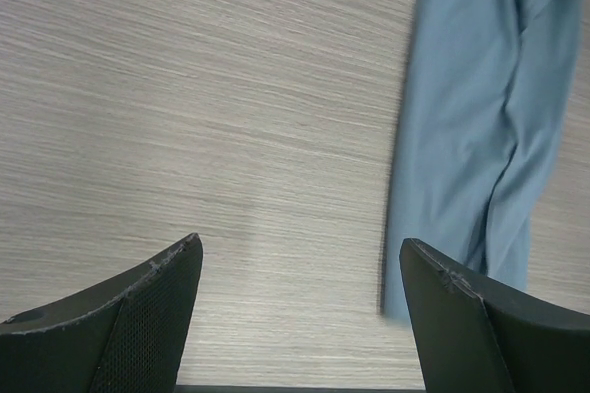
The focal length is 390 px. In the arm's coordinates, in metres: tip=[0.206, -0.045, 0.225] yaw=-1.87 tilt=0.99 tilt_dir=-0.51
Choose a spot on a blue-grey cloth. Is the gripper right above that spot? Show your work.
Blue-grey cloth: at (495, 46)
Spot straight below the gripper: (234, 234)
Gap right in the picture: about 0.297 m
Gap up in the picture: about 0.216 m
Picture right, in the arm's axes = (cos(yaw), sin(yaw)) = (cos(-1.87), sin(-1.87)) = (-0.295, -0.956)
Picture up, in the arm's axes = (-sin(yaw), cos(yaw)) = (0.956, -0.295)
Move = gap right * picture right + gap up * picture up = 0.297 * (-0.295, -0.956) + 0.216 * (0.956, -0.295) = (0.119, -0.348) m
New position = tip + move = (0.206, -0.045) + (0.119, -0.348) = (0.325, -0.393) m
Distance to move = sqrt(0.119^2 + (-0.348)^2) = 0.368 m
Lined up (within 0.02 m)? 0.368 >= 0.02, so no
